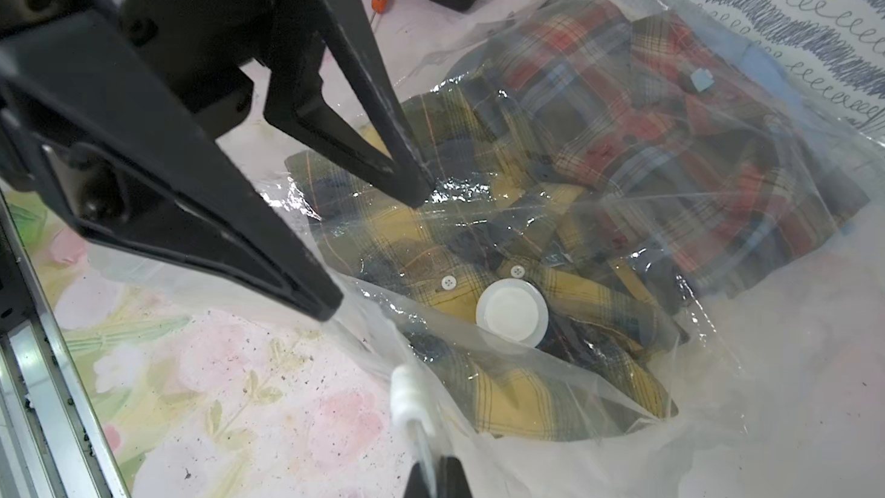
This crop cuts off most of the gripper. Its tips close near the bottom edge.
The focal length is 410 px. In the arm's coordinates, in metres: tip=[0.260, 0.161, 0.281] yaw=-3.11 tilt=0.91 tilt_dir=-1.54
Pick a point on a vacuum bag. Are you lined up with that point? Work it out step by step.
Vacuum bag: at (797, 339)
Going straight down, the gripper lands at: (428, 469)
Error right in the picture ≈ 0.330 m
Error up in the picture ≈ 0.101 m
Picture right, in the arm's axes = (cos(yaw), sin(yaw)) = (cos(-3.11), sin(-3.11)) = (-1.000, -0.032)
Picture up, in the arm's axes = (-sin(yaw), cos(yaw)) = (0.032, -1.000)
Move = error right × picture right + error up × picture up = 0.330 × (-1.000, -0.032) + 0.101 × (0.032, -1.000) = (-0.327, -0.112) m
New position = tip + move = (0.260, 0.161) + (-0.327, -0.112) = (-0.067, 0.049) m
Length of the move = √((-0.327)² + (-0.112)²) = 0.346 m
Lined up (within 0.02 m)? 0.346 ≥ 0.02, so no
